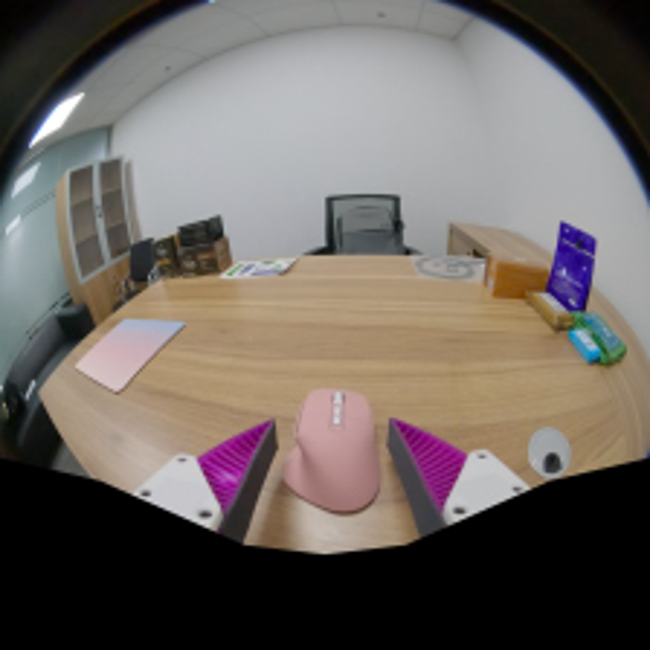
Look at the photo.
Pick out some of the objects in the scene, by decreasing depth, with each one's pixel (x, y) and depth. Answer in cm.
black mesh office chair: [143, 256]; 180.2 cm
black mesh office chair: [355, 224]; 122.4 cm
brown cardboard box: [166, 251]; 70.1 cm
brown cardboard box: [503, 277]; 41.4 cm
pink mouse pad: [132, 343]; 39.6 cm
pink computer mouse: [335, 462]; 16.7 cm

